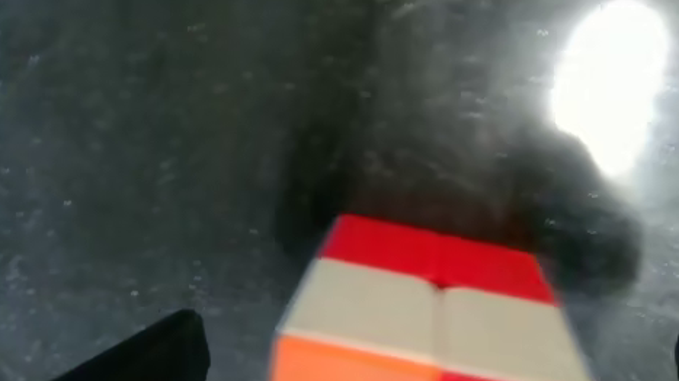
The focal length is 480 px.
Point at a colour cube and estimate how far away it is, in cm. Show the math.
Position in the image: (436, 333)
Edges: (279, 324), (567, 324)
Span in the image = 567 - 279 = 288 px
Actual span ~ 5.3 cm
Distance from the camera = focal length * actual span / span in the image = 480 * 5.3 / 288 = 8.8 cm
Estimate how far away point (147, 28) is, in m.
0.111
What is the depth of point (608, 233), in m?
0.119
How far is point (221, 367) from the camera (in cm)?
13.4
